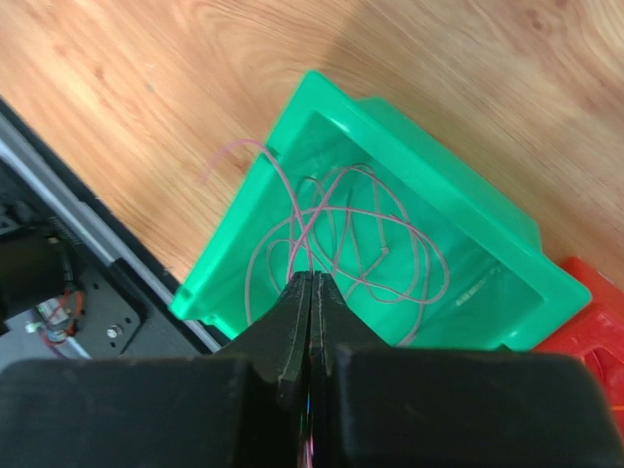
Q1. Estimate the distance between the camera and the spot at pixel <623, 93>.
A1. 17 cm.

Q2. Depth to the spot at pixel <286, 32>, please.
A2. 22 cm.

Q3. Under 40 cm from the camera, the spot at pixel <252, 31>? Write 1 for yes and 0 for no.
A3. 1

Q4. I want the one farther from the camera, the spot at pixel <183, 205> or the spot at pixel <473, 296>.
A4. The spot at pixel <183, 205>.

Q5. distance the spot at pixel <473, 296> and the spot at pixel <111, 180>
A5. 27 cm.

